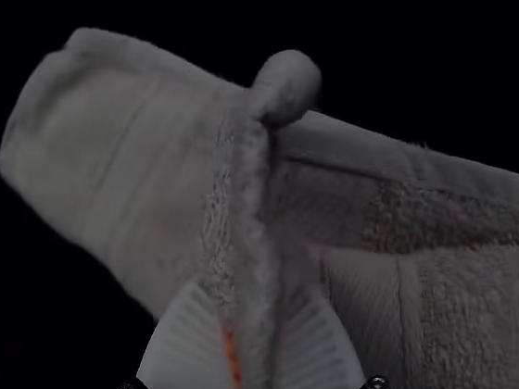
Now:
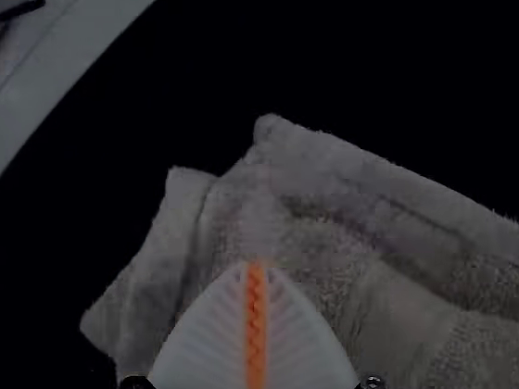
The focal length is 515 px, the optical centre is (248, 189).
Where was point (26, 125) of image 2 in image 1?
out of view
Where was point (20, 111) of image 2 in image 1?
out of view
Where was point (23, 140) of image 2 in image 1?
out of view
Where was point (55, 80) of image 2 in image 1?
out of view
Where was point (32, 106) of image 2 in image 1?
out of view
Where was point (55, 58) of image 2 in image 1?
out of view
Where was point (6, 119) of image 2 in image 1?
out of view
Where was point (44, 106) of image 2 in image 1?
out of view
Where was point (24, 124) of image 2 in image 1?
out of view
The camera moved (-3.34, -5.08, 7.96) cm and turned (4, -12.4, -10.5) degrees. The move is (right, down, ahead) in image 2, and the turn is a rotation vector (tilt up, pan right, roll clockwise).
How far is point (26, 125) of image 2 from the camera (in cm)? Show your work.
Match in image 1: out of view, so can't triangulate
Depth: about 44.6 cm
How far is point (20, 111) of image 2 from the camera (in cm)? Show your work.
Match in image 1: out of view, so can't triangulate
Depth: about 47.6 cm
